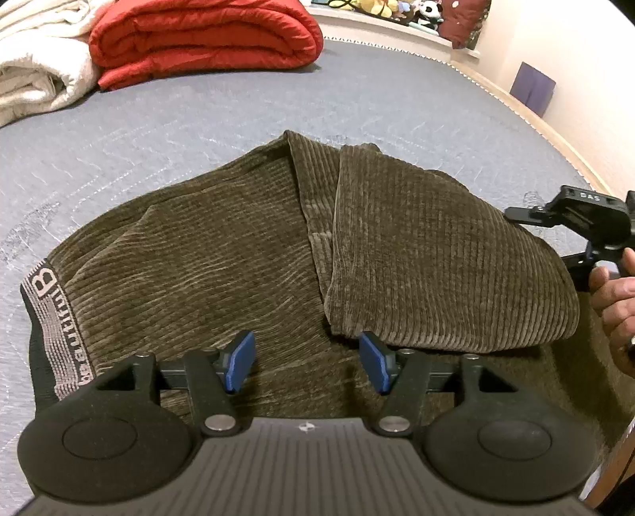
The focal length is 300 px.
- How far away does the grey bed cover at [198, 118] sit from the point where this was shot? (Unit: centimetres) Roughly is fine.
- I'd say 44 cm.
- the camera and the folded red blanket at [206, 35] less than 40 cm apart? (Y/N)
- N.
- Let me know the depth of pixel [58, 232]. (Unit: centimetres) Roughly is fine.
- It's 26 cm away.
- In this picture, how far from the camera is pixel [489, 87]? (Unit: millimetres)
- It's 952 mm away.
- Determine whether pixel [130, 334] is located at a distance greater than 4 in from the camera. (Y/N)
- Y.
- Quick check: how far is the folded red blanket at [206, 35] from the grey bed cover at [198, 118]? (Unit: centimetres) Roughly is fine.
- That's roughly 29 cm.
